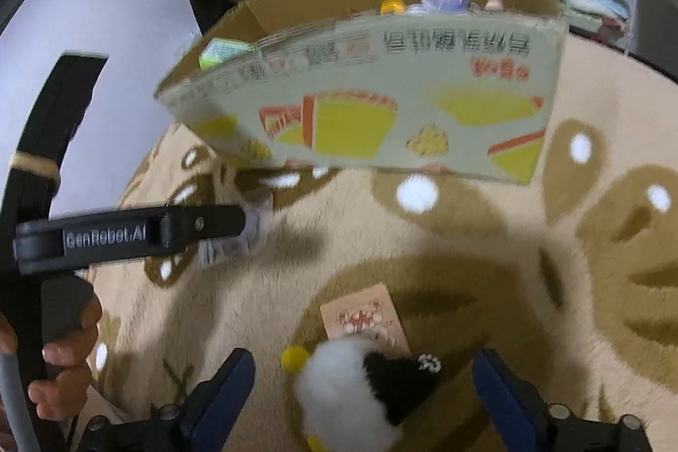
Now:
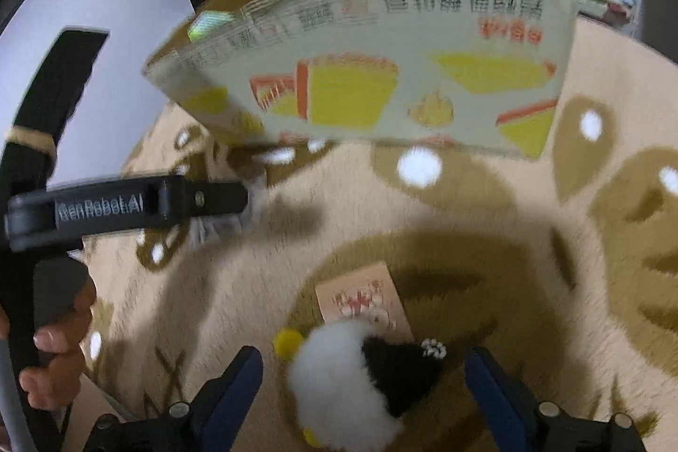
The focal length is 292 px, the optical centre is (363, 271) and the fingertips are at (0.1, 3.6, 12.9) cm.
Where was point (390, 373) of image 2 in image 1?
[390, 385]
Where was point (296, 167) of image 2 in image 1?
[301, 192]
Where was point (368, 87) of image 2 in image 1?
[369, 120]
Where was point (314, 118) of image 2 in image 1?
[318, 146]
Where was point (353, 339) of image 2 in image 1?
[355, 354]
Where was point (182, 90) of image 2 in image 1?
[192, 115]
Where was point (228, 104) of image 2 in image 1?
[237, 131]
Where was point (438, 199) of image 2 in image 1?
[435, 223]
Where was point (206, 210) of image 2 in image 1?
[208, 234]
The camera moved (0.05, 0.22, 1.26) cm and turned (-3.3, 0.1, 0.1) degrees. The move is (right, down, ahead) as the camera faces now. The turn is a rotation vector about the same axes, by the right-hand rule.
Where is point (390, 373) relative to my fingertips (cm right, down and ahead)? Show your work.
In image 1: (390, 385)
Lens distortion: small
Corrected for the turn = (390, 385) rotated by (3.3, -0.1, -0.1) degrees = (389, 366)
Parallax in y = 366 - 373 = -7 px, too small to triangulate
Estimated depth ≈ 10.7 cm
Right of the camera ≈ 1.0 cm
Down from the camera ≈ 3.9 cm
From the fingertips = (right, down, depth) - fingertips = (1.0, 3.9, 10.7) - (0.1, 3.6, 12.9) = (0.9, 0.3, -2.2) cm
Between the fingers? yes
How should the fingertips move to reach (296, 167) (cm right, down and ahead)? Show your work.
In image 1: (301, 192)
Lens distortion: small
Corrected for the turn = (301, 192) rotated by (3.3, -0.1, -0.1) degrees = (299, 174)
Parallax in y = 174 - 167 = 7 px, too small to triangulate
Estimated depth ≈ 18.9 cm
Right of the camera ≈ -4.6 cm
Down from the camera ≈ -7.2 cm
From the fingertips = (right, down, depth) - fingertips = (-4.6, -7.2, 18.9) - (0.1, 3.6, 12.9) = (-4.7, -10.8, 6.0) cm
Between the fingers? no
